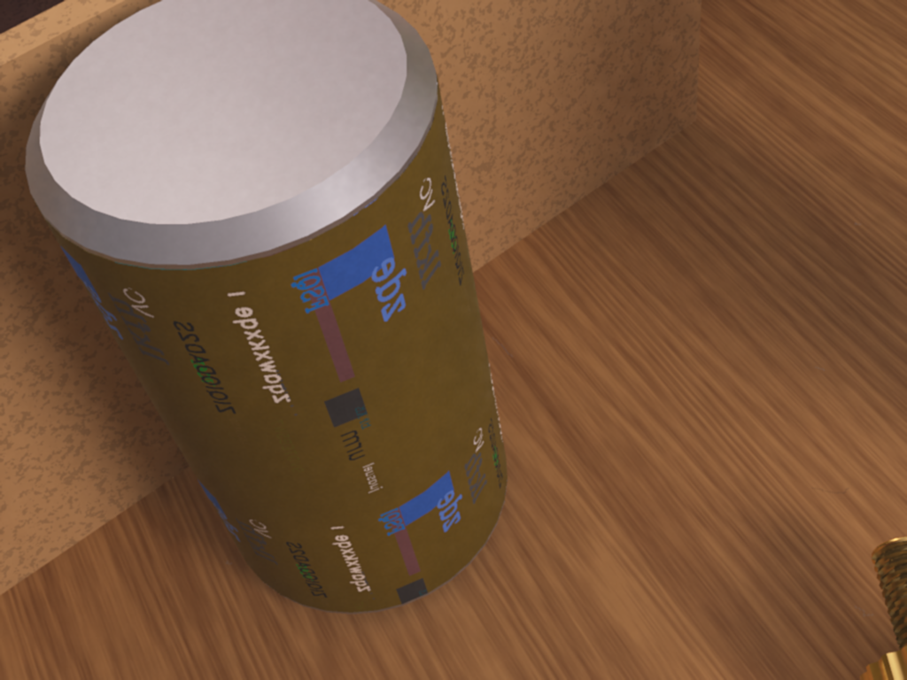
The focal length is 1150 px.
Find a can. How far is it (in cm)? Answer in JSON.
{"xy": [288, 282], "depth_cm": 16.6}
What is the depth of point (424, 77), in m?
0.177
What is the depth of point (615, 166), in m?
0.324
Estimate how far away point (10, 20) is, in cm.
41.2
